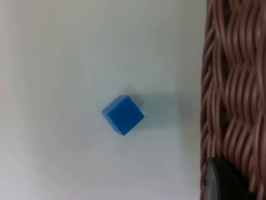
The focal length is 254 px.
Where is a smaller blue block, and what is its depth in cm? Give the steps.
Position in the image: (123, 114)
Opposite edges: (110, 125), (135, 104)
Apparent span = √((135 − 110)² + (125 − 104)²) = 33 px
True span ≈ 3.4 cm
Distance = focal length × true span / apparent span = 254 × 3.4 / 33 = 26.2 cm
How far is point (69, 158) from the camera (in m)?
0.269
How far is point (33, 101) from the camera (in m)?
0.258
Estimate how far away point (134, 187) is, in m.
0.292
